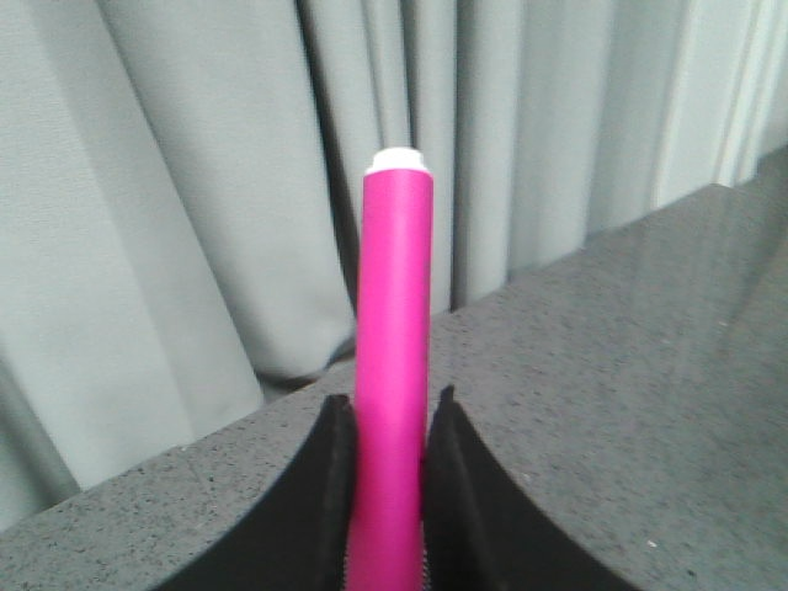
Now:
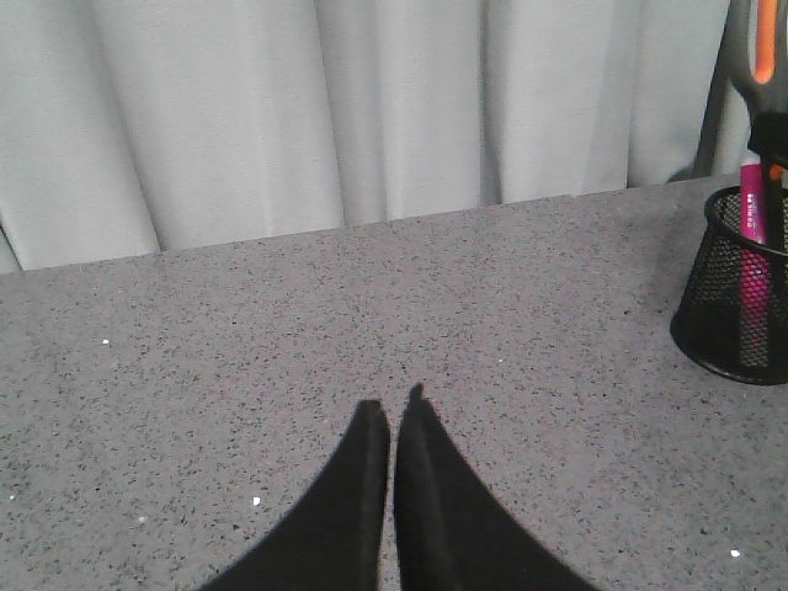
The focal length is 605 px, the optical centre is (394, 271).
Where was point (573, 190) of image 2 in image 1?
[175, 442]
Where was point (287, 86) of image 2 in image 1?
out of view
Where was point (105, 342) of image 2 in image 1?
out of view
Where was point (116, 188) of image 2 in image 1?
out of view
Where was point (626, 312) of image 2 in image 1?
out of view
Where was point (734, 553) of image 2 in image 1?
out of view
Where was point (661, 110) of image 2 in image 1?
[284, 292]
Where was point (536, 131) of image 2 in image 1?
[71, 395]
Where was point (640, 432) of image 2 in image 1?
out of view
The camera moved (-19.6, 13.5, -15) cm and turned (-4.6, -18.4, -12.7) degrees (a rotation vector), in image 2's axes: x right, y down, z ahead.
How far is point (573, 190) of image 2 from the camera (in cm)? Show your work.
Match in image 1: (175, 442)
Lens distortion: small
With the camera's turn undone = (175, 442) rotated by (4.6, 18.4, 12.7) degrees = (355, 354)
Shift in x = 355 - 573 = -218 px
Pixels from centre = 355 - 394 = -39 px
Depth = (focal length * move right - pixels from centre * move ahead) / shift = (605 * (-19.6) - (-39) * (-15)) / (-218) = (-11858 - 585) / (-218) = -12443 / (-218) = 57.1 cm
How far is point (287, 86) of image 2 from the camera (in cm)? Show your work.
Match in image 1: out of view, so can't triangulate
Estimated depth: about 45.2 cm
